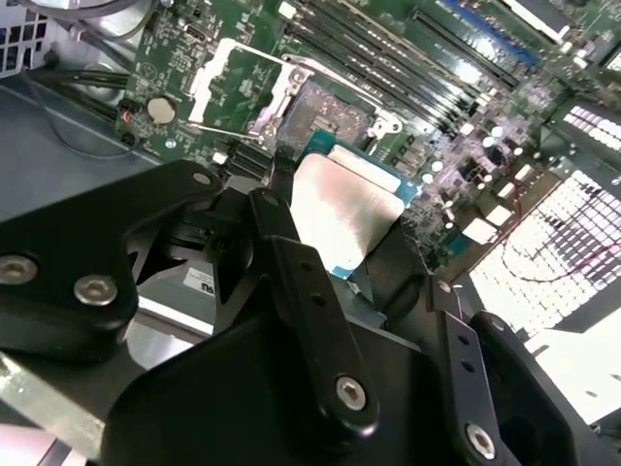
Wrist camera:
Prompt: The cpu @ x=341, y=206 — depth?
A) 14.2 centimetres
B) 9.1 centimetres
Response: A

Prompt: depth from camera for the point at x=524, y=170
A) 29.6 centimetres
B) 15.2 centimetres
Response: A

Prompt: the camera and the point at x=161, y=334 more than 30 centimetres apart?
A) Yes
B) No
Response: B

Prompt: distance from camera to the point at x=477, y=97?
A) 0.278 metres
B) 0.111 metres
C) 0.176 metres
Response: A

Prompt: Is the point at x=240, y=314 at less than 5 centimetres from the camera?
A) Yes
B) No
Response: B

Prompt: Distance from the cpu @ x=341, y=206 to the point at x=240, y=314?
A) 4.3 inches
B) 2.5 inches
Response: B

